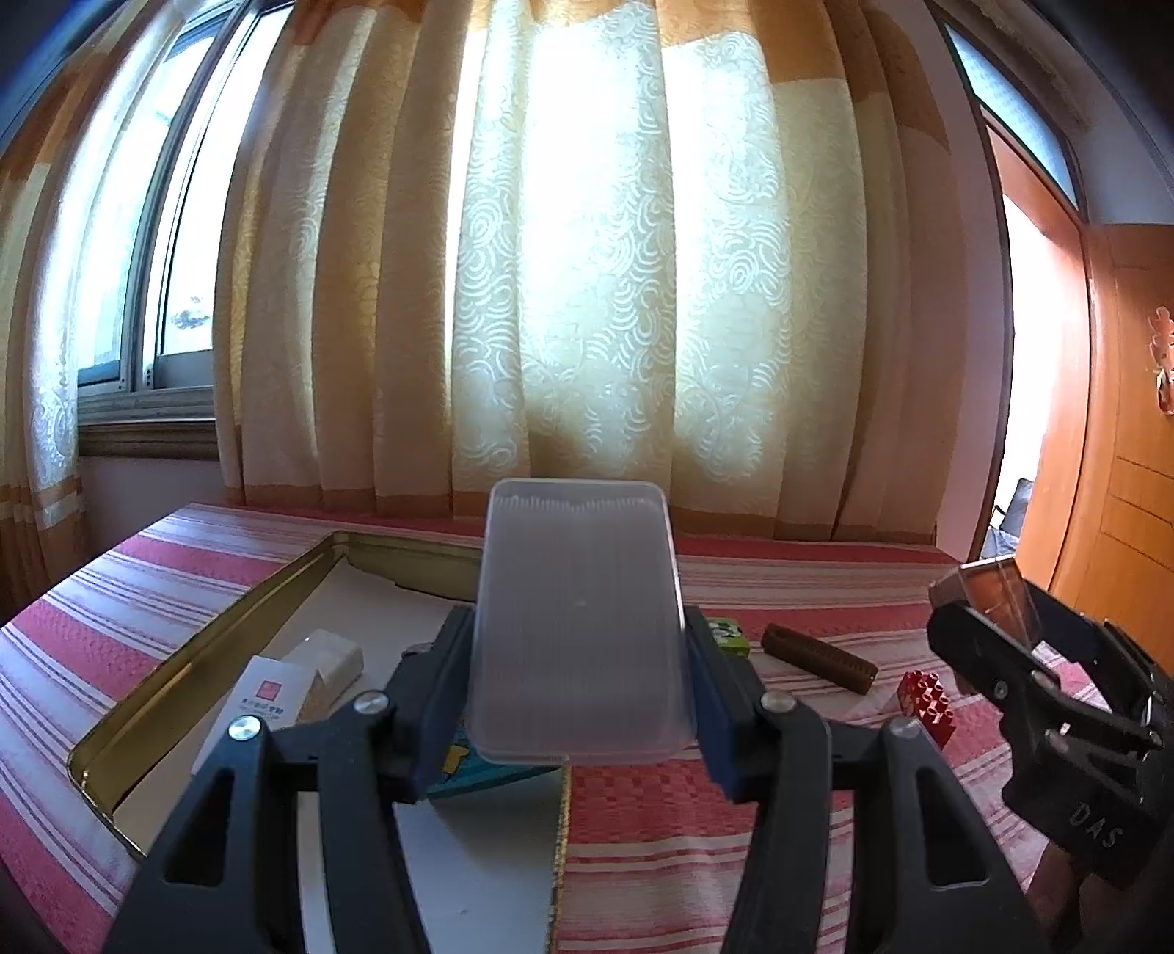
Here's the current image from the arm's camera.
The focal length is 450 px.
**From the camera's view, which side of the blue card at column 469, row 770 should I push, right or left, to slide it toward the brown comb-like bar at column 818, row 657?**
left

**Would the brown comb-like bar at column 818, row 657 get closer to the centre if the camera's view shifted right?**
yes

